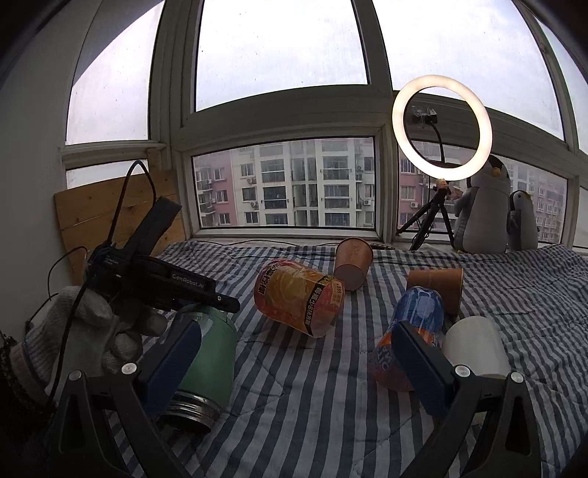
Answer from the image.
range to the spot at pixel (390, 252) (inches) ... 20
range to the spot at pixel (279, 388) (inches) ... 8
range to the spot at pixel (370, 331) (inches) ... 11
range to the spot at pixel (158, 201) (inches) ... 8
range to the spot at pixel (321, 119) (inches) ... 22
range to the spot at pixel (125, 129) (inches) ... 20
